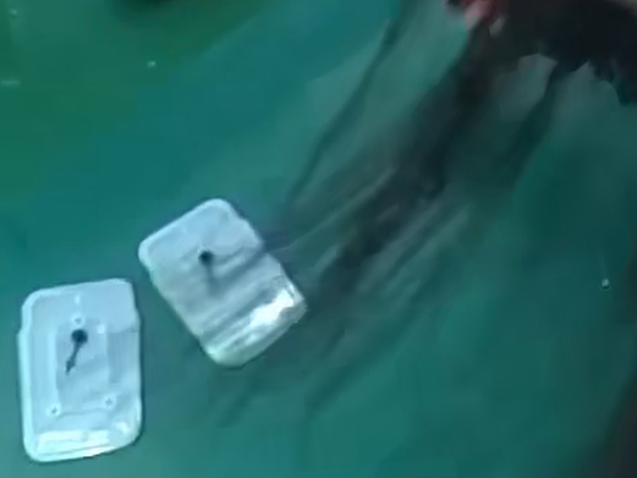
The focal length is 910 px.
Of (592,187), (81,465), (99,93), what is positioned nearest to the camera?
(81,465)

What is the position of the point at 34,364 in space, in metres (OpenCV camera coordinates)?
(-0.111, 0.049, 0.363)

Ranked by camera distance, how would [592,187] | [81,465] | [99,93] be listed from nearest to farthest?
1. [81,465]
2. [592,187]
3. [99,93]

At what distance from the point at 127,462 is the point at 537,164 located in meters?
0.219

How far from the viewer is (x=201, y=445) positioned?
0.352 m

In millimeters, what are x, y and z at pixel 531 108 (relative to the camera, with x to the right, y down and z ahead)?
(104, -64, 436)

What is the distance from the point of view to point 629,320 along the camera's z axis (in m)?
0.363

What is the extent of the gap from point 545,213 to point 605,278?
40mm

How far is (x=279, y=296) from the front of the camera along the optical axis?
1.210ft

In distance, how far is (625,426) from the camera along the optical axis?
1.131 feet

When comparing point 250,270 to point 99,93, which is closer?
point 250,270

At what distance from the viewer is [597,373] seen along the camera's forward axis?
35.9 cm

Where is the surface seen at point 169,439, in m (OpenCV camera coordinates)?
(-0.057, 0.076, 0.353)

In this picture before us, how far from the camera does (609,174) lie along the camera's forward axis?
40.1cm

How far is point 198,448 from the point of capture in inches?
13.86

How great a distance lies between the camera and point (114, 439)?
0.350 m

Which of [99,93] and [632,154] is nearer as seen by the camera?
[632,154]

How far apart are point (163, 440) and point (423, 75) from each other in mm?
218

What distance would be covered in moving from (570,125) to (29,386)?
0.263 meters

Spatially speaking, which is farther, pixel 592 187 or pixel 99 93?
pixel 99 93

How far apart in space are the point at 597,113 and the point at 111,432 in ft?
0.848

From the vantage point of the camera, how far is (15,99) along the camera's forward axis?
86.4cm
